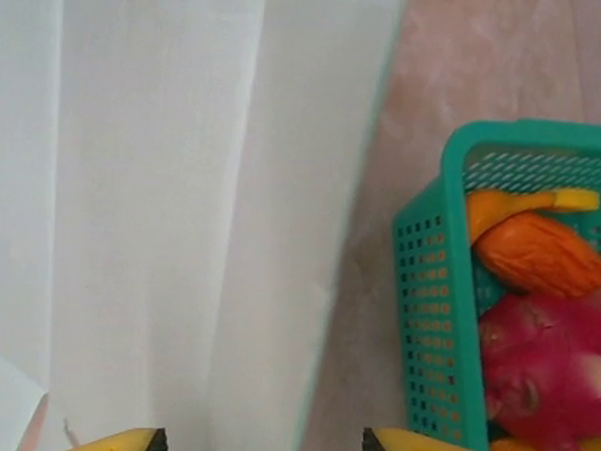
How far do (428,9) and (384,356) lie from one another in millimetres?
281

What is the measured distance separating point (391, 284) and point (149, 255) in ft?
1.017

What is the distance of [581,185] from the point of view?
441mm

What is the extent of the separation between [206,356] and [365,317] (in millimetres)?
305

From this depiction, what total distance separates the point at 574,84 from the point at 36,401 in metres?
0.526

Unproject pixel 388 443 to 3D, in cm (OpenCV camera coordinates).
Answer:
(1.3, 3.2, 8.2)

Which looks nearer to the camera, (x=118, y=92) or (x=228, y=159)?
(x=228, y=159)

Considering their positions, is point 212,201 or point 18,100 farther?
point 18,100

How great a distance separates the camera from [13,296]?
0.202 m

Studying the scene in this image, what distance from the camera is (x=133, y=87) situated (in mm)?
127

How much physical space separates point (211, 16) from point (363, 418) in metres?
0.340

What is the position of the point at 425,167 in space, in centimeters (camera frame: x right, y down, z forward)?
(9.6, -4.4, 44.7)

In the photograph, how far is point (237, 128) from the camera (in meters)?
0.100

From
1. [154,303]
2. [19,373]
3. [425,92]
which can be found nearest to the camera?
[154,303]

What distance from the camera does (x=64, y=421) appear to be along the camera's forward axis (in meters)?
0.182

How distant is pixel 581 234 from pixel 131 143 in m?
0.459

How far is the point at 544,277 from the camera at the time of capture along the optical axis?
0.413 meters

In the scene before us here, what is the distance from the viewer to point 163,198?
0.394 feet

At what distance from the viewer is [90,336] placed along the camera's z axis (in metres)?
0.158

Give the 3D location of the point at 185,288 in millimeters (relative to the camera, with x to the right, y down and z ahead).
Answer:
(-23, 13, 113)

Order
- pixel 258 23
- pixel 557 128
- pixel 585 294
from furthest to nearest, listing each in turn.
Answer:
pixel 585 294 → pixel 557 128 → pixel 258 23

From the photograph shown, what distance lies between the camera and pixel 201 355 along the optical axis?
4.25 inches

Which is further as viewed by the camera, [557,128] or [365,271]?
[365,271]
